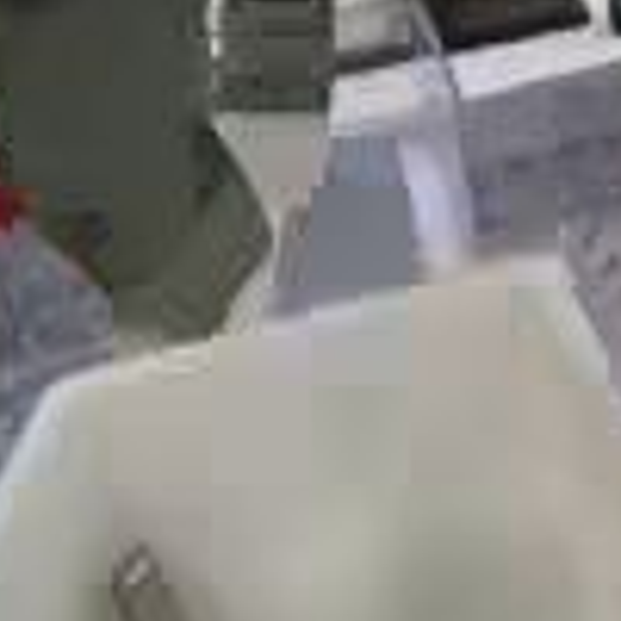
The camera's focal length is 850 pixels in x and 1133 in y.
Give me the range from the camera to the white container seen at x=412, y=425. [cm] about 17.9 cm
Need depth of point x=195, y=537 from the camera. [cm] about 18.6 cm
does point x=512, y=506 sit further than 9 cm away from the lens yes
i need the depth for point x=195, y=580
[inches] about 7.4 in
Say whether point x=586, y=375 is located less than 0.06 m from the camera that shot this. no
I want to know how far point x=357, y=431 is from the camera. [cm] about 18.0 cm
